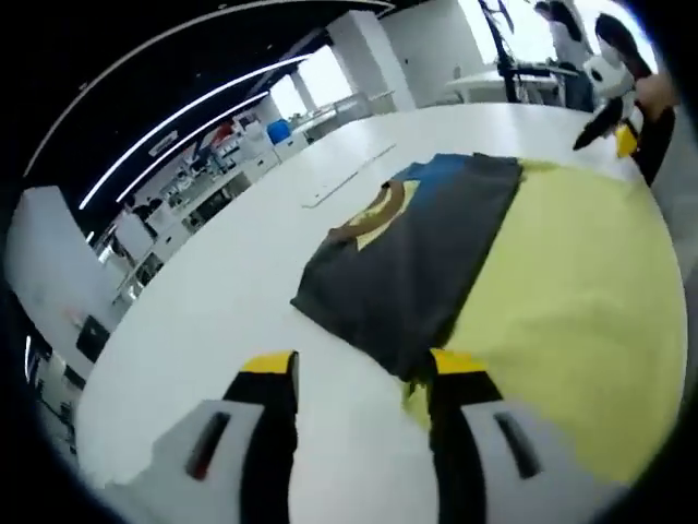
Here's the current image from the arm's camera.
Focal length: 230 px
Does the table at [218, 317] or the dark garment at [420, 262] sit farther from the camera?
table

In the actual world, the dark garment at [420, 262] is how far from the table at [218, 317]? In cm, please. Number only.
28.2

How far off is the point at [226, 229] from the point at [384, 132]? In cm, please. Number only.
56.3

